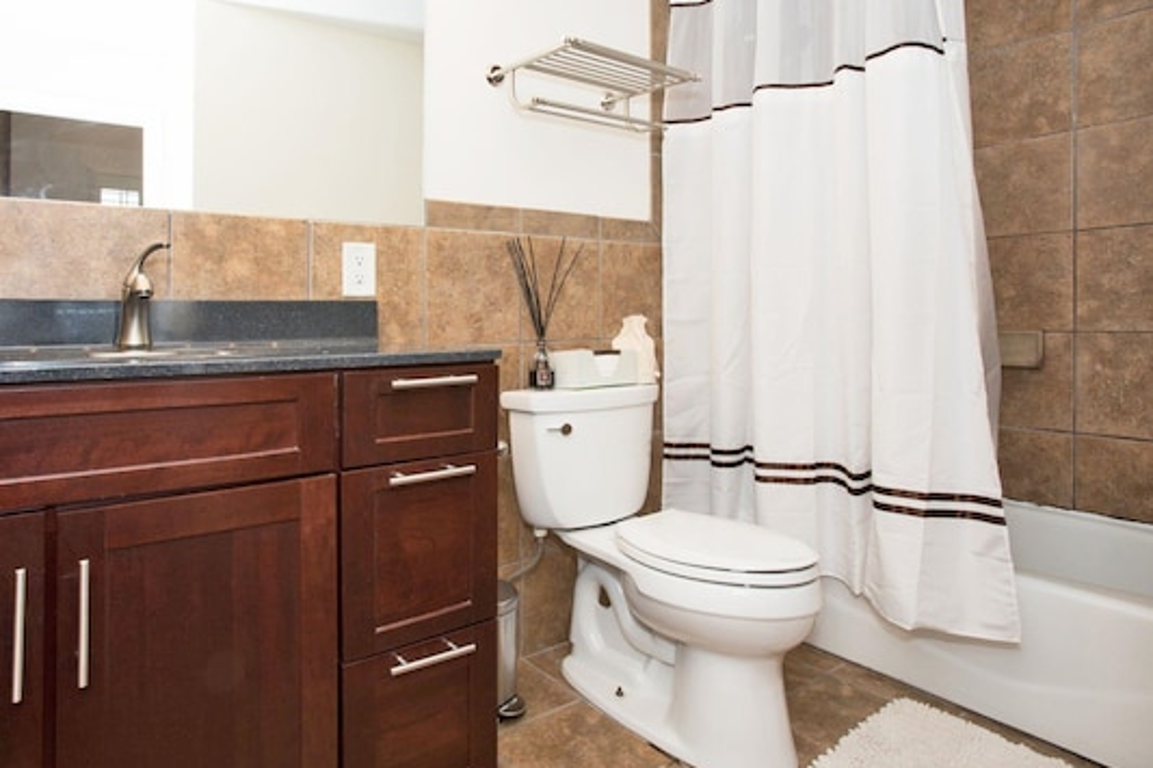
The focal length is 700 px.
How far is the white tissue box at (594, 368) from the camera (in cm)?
175.6
